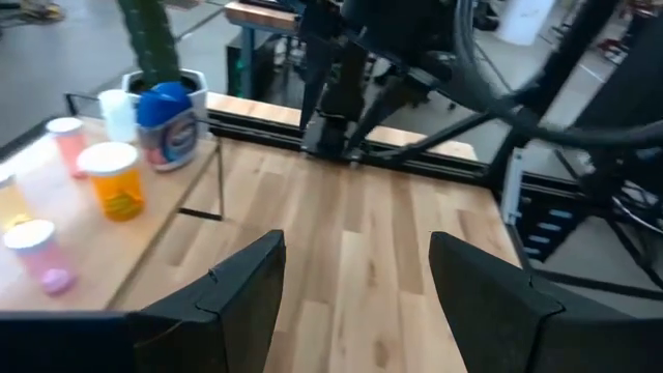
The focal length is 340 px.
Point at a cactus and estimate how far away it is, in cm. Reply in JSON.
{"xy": [146, 17], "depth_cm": 49.3}
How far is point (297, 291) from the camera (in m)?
0.472
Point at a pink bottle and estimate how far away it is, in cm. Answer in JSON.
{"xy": [28, 238], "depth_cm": 23.2}
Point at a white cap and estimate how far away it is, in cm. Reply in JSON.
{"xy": [107, 159], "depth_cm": 30.3}
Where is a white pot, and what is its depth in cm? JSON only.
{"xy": [201, 92], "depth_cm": 57.1}
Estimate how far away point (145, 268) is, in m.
0.460
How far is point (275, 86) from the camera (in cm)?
254.4
